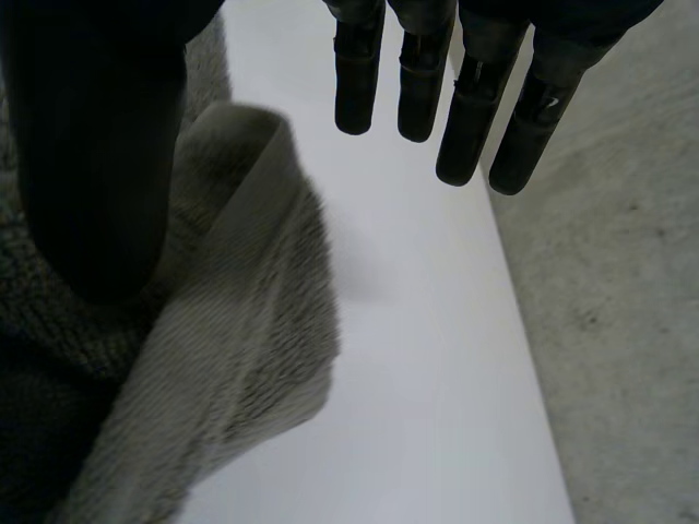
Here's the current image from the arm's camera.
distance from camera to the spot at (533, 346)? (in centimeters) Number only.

52.5

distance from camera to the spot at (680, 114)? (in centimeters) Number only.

46.5

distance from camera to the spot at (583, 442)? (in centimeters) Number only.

48.0

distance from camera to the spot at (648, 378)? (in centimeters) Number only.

45.1

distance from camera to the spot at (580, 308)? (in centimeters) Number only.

50.1

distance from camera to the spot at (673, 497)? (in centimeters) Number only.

42.7

